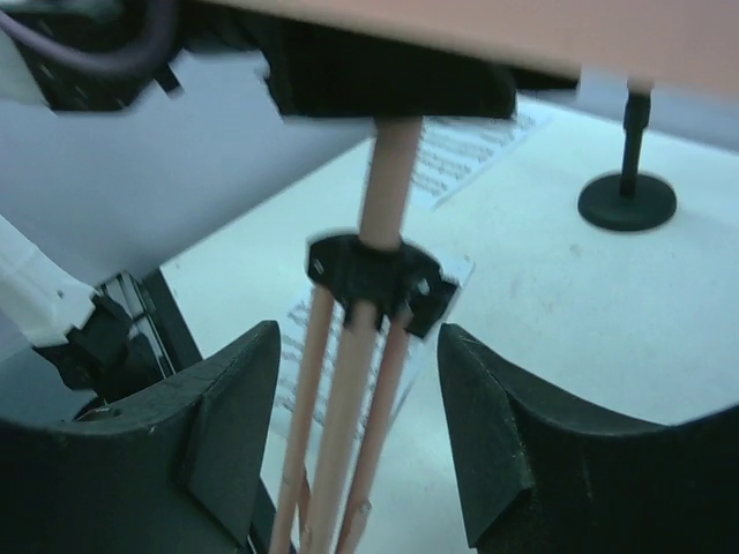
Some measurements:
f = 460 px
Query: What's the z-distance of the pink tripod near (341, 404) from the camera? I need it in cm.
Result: Its depth is about 20.0 centimetres.
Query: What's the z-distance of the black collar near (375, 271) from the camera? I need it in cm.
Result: Its depth is about 18.2 centimetres.
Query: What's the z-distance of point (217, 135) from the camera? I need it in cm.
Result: Its depth is about 76.8 centimetres.
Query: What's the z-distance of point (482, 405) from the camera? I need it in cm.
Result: Its depth is about 9.6 centimetres.
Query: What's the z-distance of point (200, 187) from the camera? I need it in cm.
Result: Its depth is about 79.3 centimetres.
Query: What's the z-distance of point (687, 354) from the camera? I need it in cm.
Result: Its depth is about 41.7 centimetres.
